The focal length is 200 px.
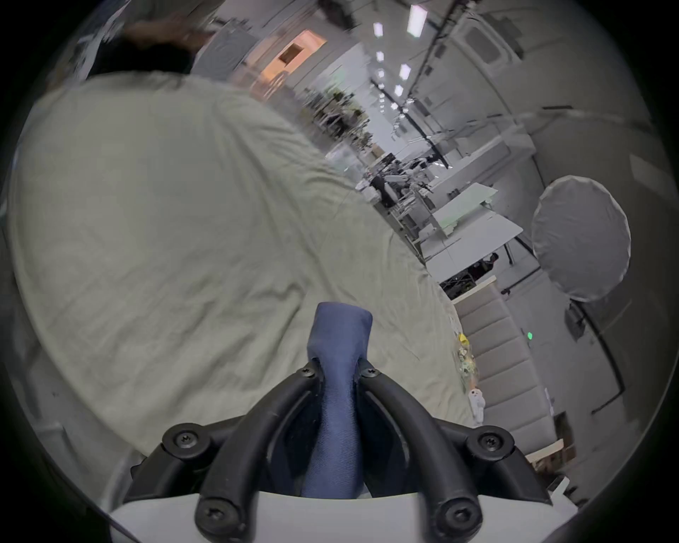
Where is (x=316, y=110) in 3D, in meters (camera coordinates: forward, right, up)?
(4.532, -0.658, 4.628)

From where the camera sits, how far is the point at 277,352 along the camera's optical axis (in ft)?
0.763

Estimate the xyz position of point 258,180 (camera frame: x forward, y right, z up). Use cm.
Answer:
(38.1, -17.4, 19.7)

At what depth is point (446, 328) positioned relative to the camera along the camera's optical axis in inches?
34.18

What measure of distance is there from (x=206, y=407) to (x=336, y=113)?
6.237 metres

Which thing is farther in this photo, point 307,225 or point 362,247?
point 362,247

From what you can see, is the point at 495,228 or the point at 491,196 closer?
the point at 495,228

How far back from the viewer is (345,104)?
4584 millimetres

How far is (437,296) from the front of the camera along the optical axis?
3.476ft

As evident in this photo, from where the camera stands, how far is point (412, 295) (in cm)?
71.9

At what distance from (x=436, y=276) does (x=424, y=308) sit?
8.569 ft

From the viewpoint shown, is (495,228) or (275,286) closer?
(275,286)

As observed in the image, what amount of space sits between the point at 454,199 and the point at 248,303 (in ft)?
16.551

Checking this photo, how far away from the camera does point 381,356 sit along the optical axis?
384 mm

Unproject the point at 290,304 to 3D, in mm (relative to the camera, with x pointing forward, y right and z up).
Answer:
(289, -72, -47)

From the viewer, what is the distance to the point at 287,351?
243 mm

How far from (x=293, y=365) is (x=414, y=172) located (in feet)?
13.531

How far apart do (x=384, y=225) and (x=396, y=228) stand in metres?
2.991

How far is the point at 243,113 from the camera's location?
0.512 meters

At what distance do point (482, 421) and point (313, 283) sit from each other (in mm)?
1020

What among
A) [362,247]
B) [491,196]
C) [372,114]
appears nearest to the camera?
[362,247]

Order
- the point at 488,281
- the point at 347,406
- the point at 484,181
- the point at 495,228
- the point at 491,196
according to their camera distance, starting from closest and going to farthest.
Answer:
the point at 347,406, the point at 488,281, the point at 495,228, the point at 491,196, the point at 484,181

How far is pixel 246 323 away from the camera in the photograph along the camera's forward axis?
0.222 m
